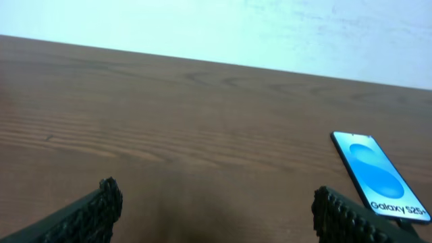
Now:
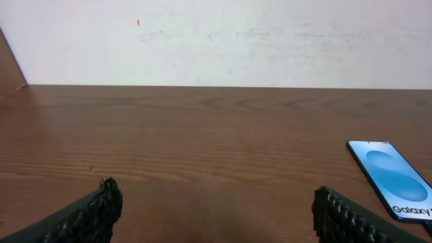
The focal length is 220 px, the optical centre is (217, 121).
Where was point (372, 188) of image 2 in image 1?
[352, 182]
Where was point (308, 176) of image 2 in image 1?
[290, 165]
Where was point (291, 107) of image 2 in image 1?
[279, 91]
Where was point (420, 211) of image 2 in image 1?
[396, 208]
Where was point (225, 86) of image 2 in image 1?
[211, 60]
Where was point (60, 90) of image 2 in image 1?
[18, 43]
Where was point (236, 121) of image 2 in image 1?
[220, 99]
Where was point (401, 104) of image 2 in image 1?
[385, 99]
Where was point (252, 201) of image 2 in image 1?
[231, 188]
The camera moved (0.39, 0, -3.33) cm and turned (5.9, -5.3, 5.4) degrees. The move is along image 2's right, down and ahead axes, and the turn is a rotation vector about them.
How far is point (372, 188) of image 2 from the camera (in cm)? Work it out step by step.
Same point in image 1: (352, 182)
Lens distortion: small
Without the rotation = (352, 182) rotated by (-5.9, 5.3, -5.4) degrees = (394, 197)
Disparity in x = 394 - 372 = 22 px
Pixels from centre = 394 - 217 = 177 px
Depth = (focal length * move right - pixels from centre * move ahead) / disparity = (220 * 0.39 - 177 * (-3.33)) / 22 = (85.8 - (-589.41)) / 22 = 675.21 / 22 = 30.7 cm
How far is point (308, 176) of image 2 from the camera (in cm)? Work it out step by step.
Same point in image 1: (290, 165)
Lens distortion: small
Without the rotation = (290, 165) rotated by (-5.9, 5.3, -5.4) degrees = (321, 183)
Disparity in x = 321 - 308 = 13 px
Pixels from centre = 321 - 217 = 104 px
Depth = (focal length * move right - pixels from centre * move ahead) / disparity = (220 * 0.39 - 104 * (-3.33)) / 13 = (85.8 - (-346.32)) / 13 = 432.12 / 13 = 33.2 cm
